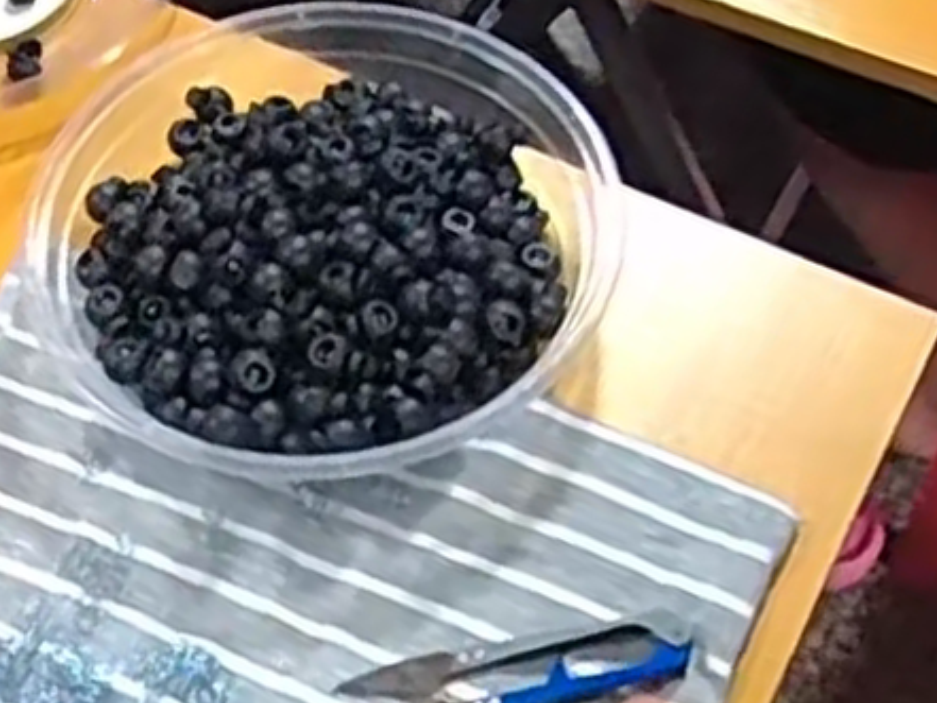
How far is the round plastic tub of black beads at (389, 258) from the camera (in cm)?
50.2
